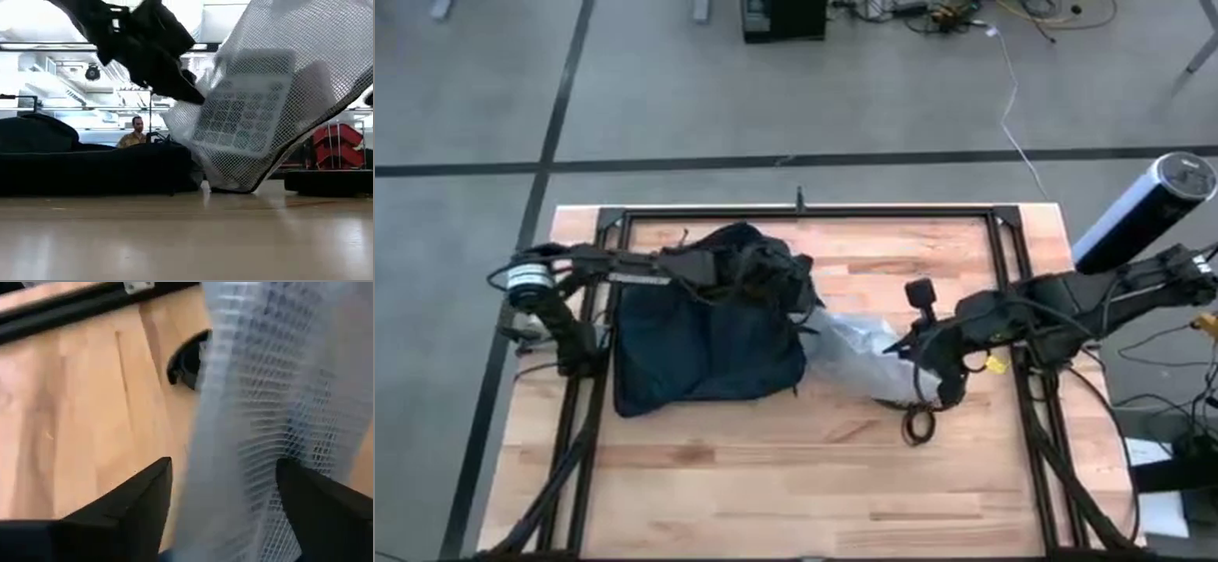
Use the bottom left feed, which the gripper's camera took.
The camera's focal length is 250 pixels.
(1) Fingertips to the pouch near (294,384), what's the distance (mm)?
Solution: 45 mm
